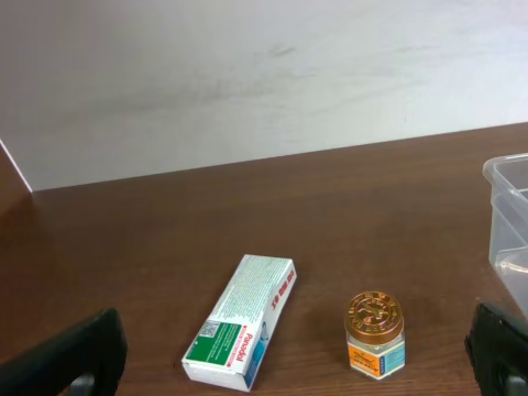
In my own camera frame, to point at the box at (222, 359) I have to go down.
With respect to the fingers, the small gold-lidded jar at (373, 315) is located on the right.
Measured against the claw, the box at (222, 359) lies left.
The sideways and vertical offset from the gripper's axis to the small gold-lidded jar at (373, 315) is 49 millimetres to the right and 103 millimetres down.
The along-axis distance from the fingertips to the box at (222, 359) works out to 105 millimetres.
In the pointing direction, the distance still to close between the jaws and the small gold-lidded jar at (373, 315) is 110 millimetres.
